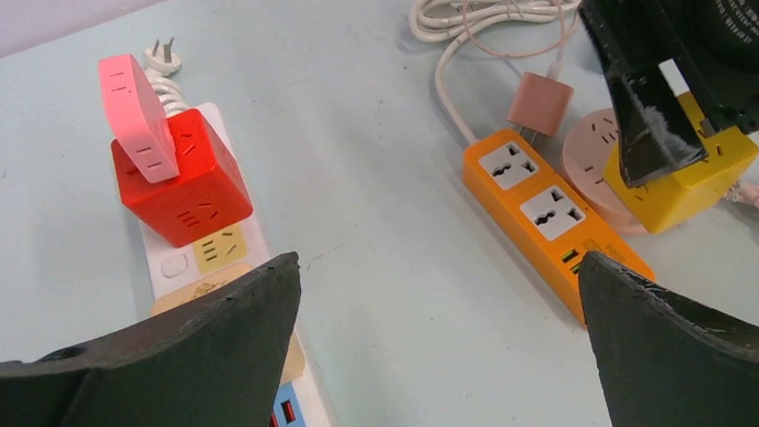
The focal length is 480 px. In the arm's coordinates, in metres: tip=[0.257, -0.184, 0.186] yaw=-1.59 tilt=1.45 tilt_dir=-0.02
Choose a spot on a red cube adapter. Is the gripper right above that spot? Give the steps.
Red cube adapter: at (191, 204)
Spot straight below the gripper: (457, 390)
Error right in the image ≈ -0.165 m
Error up in the image ≈ 0.101 m
Image right, in the arm's axes = (cos(yaw), sin(yaw)) = (cos(-1.59), sin(-1.59)) = (-0.019, -1.000)
Image up, in the arm's axes = (-sin(yaw), cos(yaw)) = (1.000, -0.019)
Move = error right · image right + error up · image up = -0.165 · (-0.019, -1.000) + 0.101 · (1.000, -0.019) = (0.104, 0.163) m
New position = tip + move = (0.257, -0.184) + (0.104, 0.163) = (0.361, -0.021) m
Distance to move = √(0.104² + 0.163²) = 0.193 m
Lined up (within 0.02 m)? 0.193 ≥ 0.02, so no
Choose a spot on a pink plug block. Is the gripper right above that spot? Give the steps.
Pink plug block: at (136, 116)
Spot straight below the gripper: (457, 390)
Error right in the image ≈ -0.158 m
Error up in the image ≈ 0.107 m
Image right, in the arm's axes = (cos(yaw), sin(yaw)) = (cos(-1.59), sin(-1.59)) = (-0.019, -1.000)
Image up, in the arm's axes = (-sin(yaw), cos(yaw)) = (1.000, -0.019)
Move = error right · image right + error up · image up = -0.158 · (-0.019, -1.000) + 0.107 · (1.000, -0.019) = (0.110, 0.156) m
New position = tip + move = (0.257, -0.184) + (0.110, 0.156) = (0.367, -0.028) m
Distance to move = √(0.110² + 0.156²) = 0.191 m
Lined up (within 0.02 m)? 0.191 ≥ 0.02, so no
